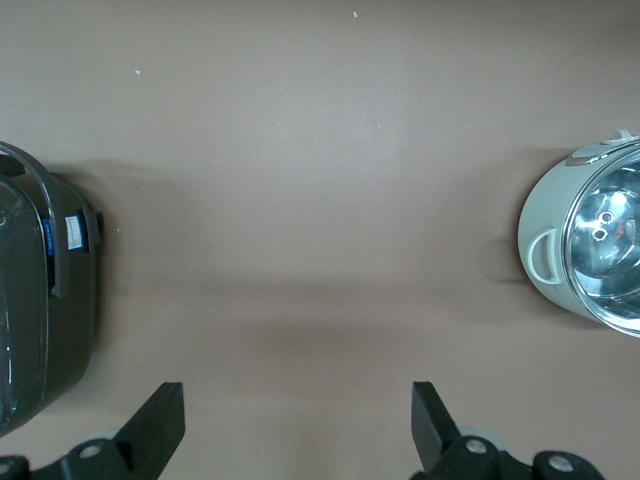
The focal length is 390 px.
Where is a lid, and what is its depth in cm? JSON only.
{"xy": [23, 257], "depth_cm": 45.7}
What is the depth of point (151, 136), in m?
0.59
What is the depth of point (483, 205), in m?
0.60
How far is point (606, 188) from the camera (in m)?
0.54
